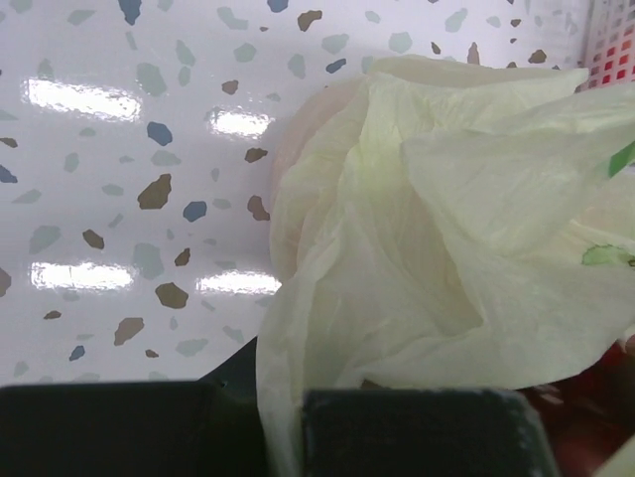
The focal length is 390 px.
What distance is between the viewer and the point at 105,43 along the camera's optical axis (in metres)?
0.22

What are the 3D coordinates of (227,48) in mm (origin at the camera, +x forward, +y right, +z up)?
(240, -60, 121)

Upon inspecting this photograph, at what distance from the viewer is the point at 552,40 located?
1.061ft

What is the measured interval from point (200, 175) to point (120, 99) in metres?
0.06

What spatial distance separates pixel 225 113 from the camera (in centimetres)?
24.6

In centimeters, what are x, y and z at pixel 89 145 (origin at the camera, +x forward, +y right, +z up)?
(22.3, -13.6, 5.6)

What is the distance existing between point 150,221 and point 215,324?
0.08m

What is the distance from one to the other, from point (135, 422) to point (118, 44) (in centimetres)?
24.9

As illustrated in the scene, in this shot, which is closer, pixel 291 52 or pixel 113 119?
pixel 113 119

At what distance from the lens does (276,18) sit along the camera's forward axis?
0.811 ft

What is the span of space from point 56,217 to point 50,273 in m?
0.03

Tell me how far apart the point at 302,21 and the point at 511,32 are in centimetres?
17.7

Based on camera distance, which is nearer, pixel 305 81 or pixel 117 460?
pixel 117 460

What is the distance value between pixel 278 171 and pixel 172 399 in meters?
0.22

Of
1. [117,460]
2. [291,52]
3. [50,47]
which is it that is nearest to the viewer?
[117,460]

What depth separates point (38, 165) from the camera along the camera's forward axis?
0.709 feet

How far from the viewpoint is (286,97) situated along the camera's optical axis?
257mm

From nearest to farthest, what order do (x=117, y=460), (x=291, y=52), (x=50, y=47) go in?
(x=117, y=460) → (x=50, y=47) → (x=291, y=52)

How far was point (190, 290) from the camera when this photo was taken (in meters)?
0.25

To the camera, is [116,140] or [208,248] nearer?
[116,140]

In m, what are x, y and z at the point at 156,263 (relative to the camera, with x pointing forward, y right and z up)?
(0.245, -0.107, -0.014)

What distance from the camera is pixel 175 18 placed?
0.23 meters

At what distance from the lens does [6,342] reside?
0.733 feet
